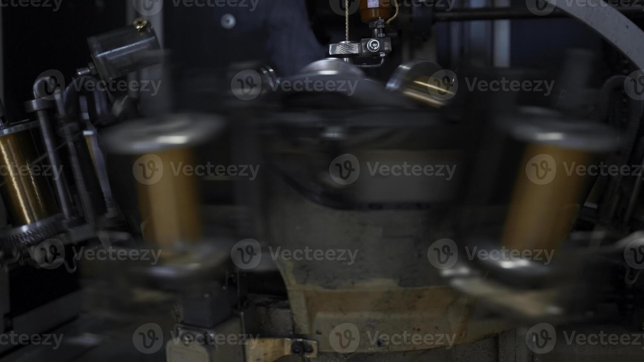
Operator: Which is the more distant of the vertical metal bar at [55, 163] and the cylindrical roller at [166, 173]?
A: the cylindrical roller
B: the vertical metal bar
Robot: B
Operator: How much length does the vertical metal bar at [55, 163] have?
A: 141 millimeters
B: 80 millimeters
Robot: A
Operator: how far is it the vertical metal bar at [55, 163] to the cylindrical roller at [166, 173]
A: 162 millimeters
B: 554 millimeters
C: 299 millimeters
Robot: C
